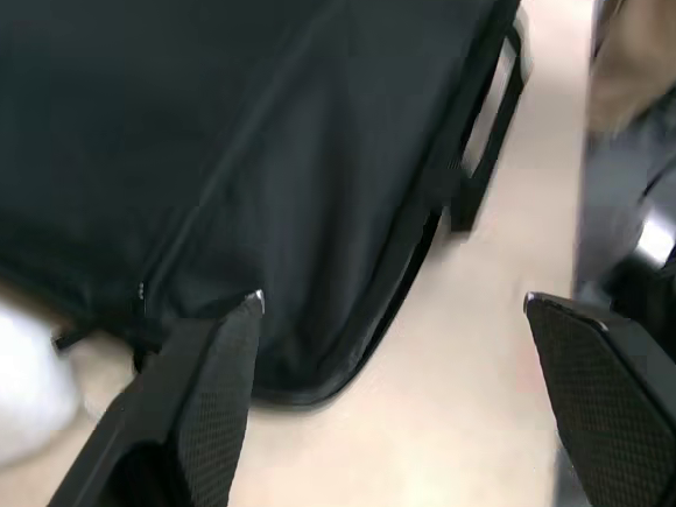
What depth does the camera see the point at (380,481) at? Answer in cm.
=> Approximately 17.4 centimeters.
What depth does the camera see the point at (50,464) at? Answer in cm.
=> Approximately 15.9 centimeters.
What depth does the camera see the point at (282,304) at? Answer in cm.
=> Approximately 19.8 centimeters.
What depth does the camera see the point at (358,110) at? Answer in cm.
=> Approximately 25.1 centimeters.
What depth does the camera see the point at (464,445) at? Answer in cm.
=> Approximately 18.6 centimeters.
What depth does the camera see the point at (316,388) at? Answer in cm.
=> Approximately 18.2 centimeters.
